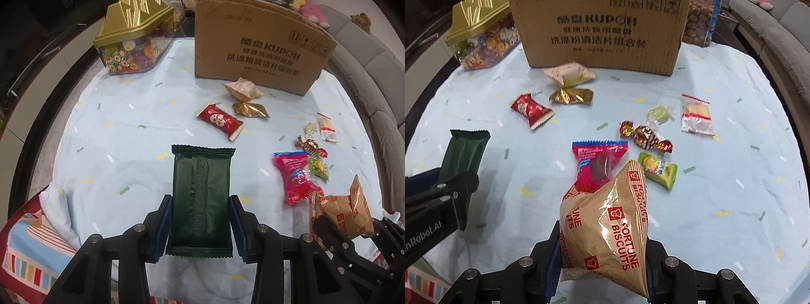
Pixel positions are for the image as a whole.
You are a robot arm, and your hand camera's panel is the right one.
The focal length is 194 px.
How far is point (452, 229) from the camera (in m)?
0.079
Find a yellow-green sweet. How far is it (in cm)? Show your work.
Location: (658, 171)
Edge pixels: (652, 180), (660, 159)
Size in pixels = √((660 - 652)² + (180 - 159)²) = 22 px
Real size ≈ 2.2 cm
Depth = focal length × real size / size in pixels = 194 × 2.2 / 22 = 19.4 cm
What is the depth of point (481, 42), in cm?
25.5
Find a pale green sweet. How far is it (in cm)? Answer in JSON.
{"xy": [659, 114], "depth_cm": 21.7}
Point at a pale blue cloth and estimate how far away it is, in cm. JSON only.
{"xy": [737, 208], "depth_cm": 17.1}
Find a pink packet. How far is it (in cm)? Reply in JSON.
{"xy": [598, 160], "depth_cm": 16.8}
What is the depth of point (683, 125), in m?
0.219
